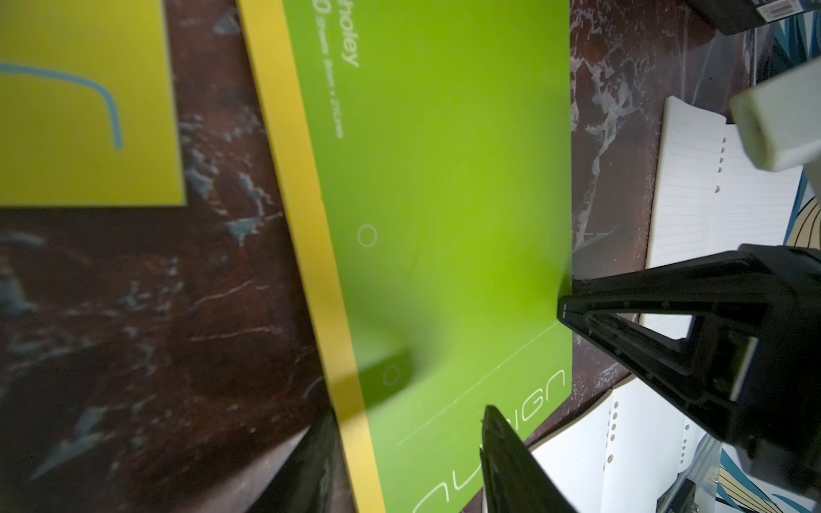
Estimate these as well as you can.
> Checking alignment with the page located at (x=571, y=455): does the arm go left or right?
Right
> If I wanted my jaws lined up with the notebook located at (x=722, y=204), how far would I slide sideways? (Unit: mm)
Right: 352 millimetres
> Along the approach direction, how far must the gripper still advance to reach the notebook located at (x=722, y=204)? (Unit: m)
0.248 metres
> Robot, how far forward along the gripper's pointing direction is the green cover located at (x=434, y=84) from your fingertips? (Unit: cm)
5.7 centimetres
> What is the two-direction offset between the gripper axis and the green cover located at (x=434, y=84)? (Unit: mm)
Right: 9 millimetres, up: 93 millimetres
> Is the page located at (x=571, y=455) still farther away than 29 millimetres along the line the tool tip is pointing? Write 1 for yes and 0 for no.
1
